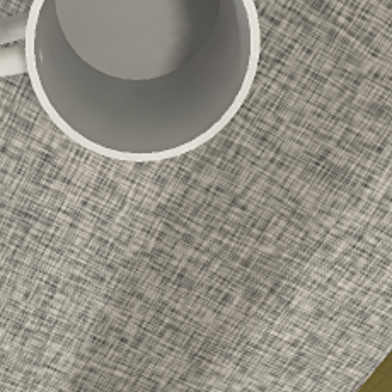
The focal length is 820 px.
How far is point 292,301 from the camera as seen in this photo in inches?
17.57

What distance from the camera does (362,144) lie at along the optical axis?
0.414 meters

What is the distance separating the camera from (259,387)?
46.7 centimetres

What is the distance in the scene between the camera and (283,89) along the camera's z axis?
0.400 metres
